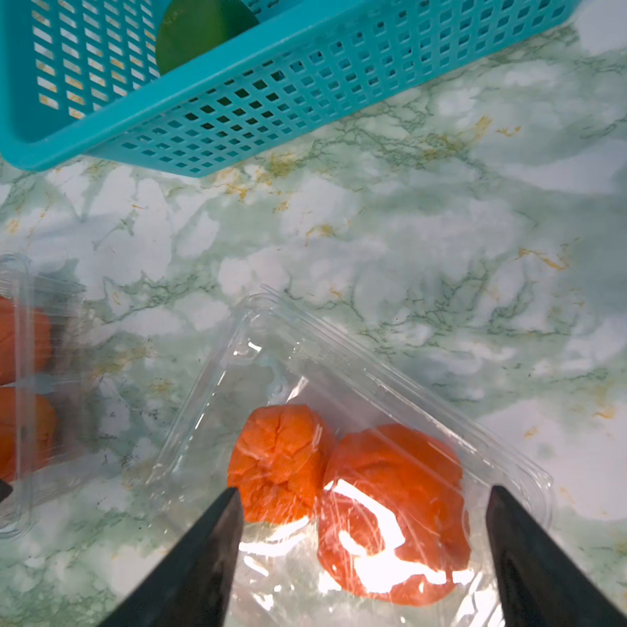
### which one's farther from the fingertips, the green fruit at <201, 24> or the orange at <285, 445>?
The green fruit.

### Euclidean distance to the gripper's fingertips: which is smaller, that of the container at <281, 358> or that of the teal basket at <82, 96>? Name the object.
The container.

